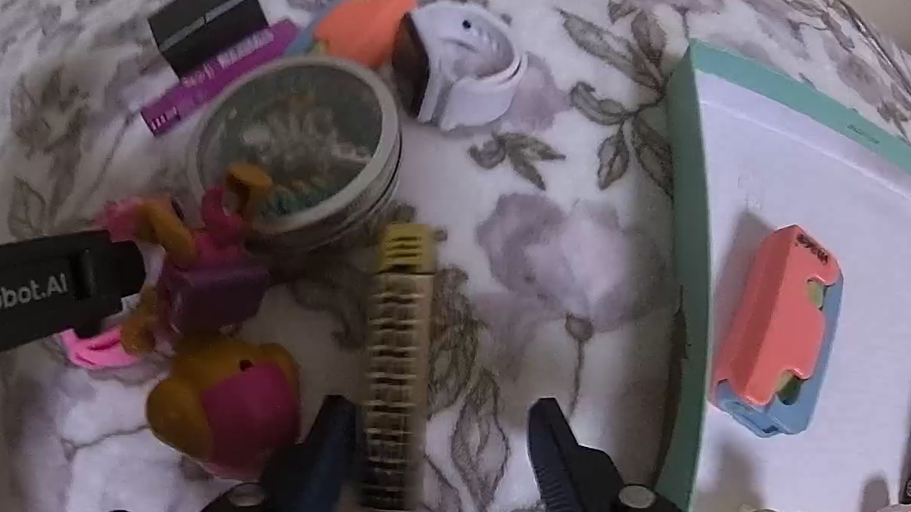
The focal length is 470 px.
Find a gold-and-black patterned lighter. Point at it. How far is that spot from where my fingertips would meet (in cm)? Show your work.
Where the fingertips would meet: pixel (440, 413), depth ≈ 12.9 cm
Gold-and-black patterned lighter: pixel (400, 299), depth ≈ 12.6 cm
Forward = object depth − fingertip depth = 12.6 − 12.9 = -0.3 cm
Right of the fingertips ≈ -1.1 cm
Down from the fingertips ≈ -3.2 cm
Total distance = √(forward² + right² + down²) = √((-0.3)² + (-1.1)² + (-3.2)²) = 3.4 cm
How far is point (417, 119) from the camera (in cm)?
16.9
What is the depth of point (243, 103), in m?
0.137
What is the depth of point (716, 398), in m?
0.126
